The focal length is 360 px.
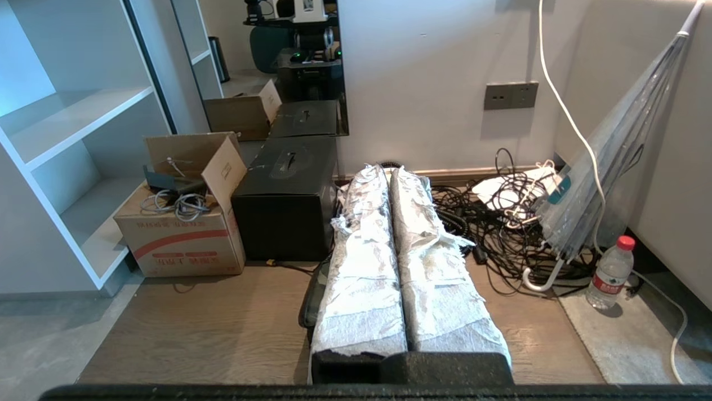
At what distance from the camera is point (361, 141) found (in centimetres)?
132.5

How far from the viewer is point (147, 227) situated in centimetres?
98.6

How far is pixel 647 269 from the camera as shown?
0.994 meters

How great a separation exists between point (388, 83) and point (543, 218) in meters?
0.633

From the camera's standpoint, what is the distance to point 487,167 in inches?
54.42

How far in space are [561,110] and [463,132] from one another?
1.085ft

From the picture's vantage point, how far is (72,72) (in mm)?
1168

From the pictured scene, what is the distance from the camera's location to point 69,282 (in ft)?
3.010

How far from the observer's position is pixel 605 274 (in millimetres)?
858

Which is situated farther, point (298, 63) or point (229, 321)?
point (298, 63)

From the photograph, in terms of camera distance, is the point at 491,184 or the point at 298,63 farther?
the point at 298,63

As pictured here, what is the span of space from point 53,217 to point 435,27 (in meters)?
1.120

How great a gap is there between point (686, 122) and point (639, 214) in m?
0.242

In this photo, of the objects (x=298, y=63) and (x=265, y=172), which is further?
(x=298, y=63)

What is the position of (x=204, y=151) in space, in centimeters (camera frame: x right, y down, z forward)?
(-47.0, -15.0, 112.9)

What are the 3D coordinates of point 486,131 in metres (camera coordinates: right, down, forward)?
(0.469, -0.248, 1.303)

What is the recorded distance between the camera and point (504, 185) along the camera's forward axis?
4.117 ft

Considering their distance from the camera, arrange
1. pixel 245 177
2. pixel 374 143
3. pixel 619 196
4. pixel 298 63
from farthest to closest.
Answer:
pixel 298 63 → pixel 374 143 → pixel 245 177 → pixel 619 196

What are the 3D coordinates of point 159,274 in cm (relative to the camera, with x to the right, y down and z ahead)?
(-59.0, 22.1, 108.8)

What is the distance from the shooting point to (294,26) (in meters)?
2.074

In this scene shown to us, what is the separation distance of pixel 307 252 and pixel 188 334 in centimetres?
37.9

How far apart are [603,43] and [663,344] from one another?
79.0cm

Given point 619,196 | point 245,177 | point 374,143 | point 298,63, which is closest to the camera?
point 619,196
